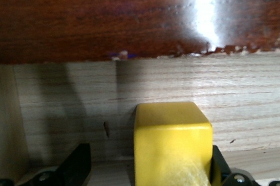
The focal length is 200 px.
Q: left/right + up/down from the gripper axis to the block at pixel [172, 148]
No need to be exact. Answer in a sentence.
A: Relative to where the gripper currently aims, the block at pixel [172, 148] lies 16 mm to the right and 20 mm up.
